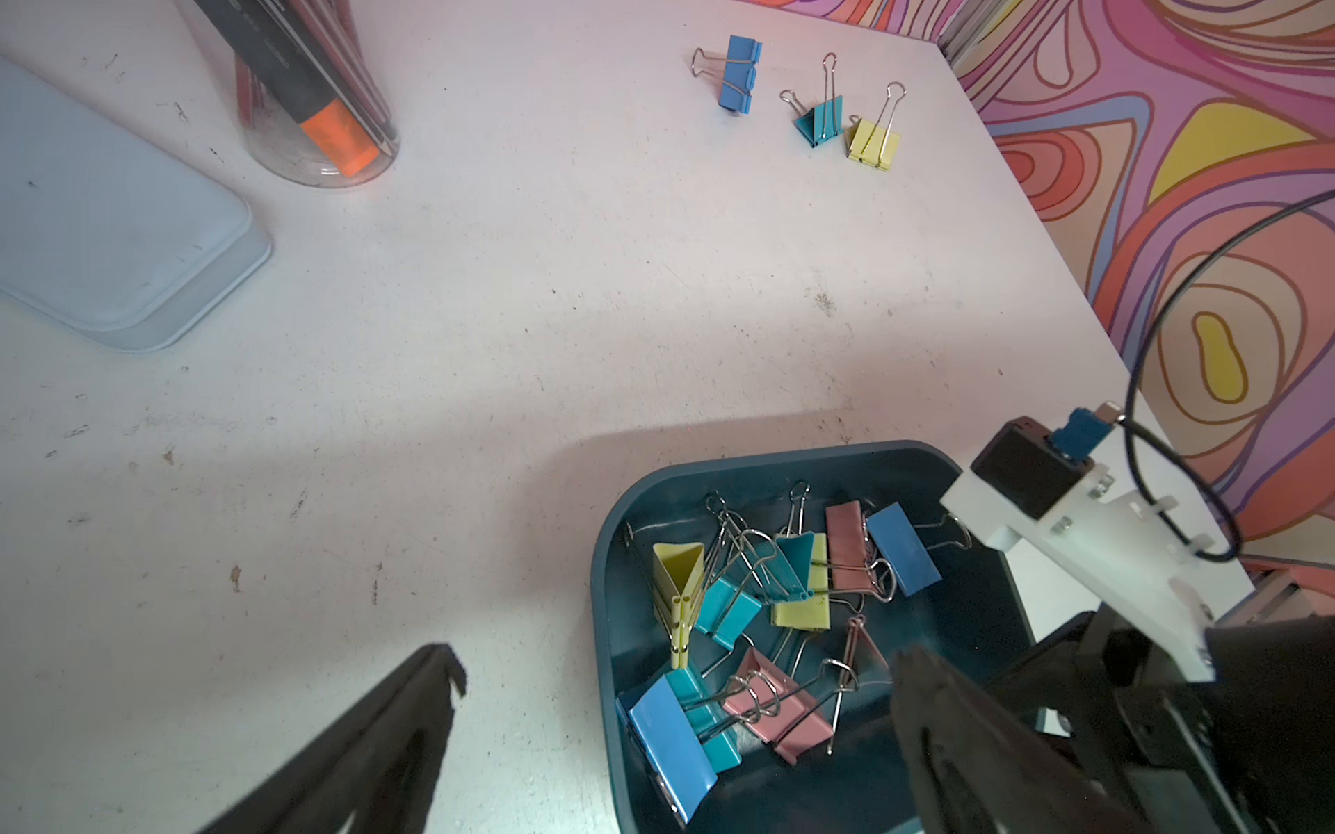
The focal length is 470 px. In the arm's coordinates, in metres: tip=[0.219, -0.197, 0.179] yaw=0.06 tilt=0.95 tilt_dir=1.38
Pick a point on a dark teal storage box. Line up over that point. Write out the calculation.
Dark teal storage box: pixel (845, 791)
Spot straight below the gripper: (559, 656)
Gap right in the image ≈ 0.141 m
Gap up in the image ≈ -0.058 m
Image right, in the arm's axes = (cos(yaw), sin(yaw)) = (cos(0.06), sin(0.06)) = (0.998, 0.060)
Image up, in the arm's axes = (-sin(yaw), cos(yaw)) = (-0.060, 0.998)
Move = gap right × image right + gap up × image up = 0.141 × (0.998, 0.060) + (-0.058) × (-0.060, 0.998) = (0.144, -0.049) m
Target = tip + move = (0.219, -0.197) + (0.144, -0.049) = (0.363, -0.246) m
Distance to move = √(0.144² + (-0.049)²) = 0.152 m
Lined up to begin with (within 0.02 m)? 0.152 ≥ 0.02, so no
